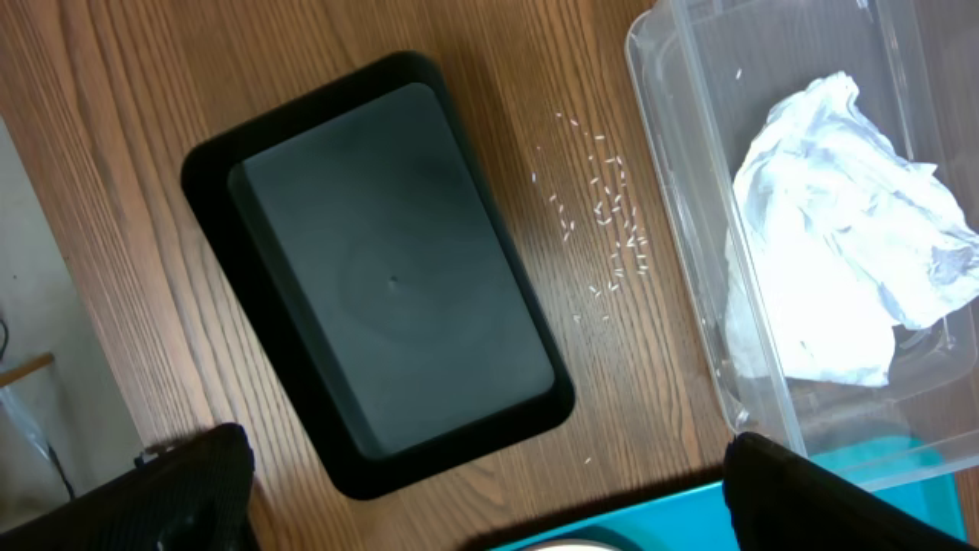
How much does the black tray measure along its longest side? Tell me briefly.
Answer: 28.7 centimeters, roughly.
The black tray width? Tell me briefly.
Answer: About 19.3 centimeters.
